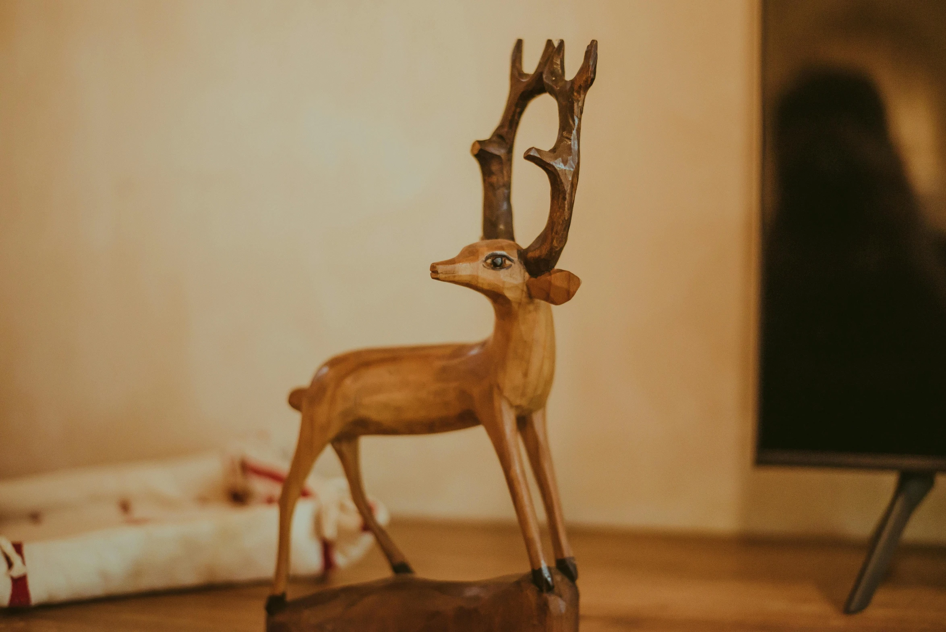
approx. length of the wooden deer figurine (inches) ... 11
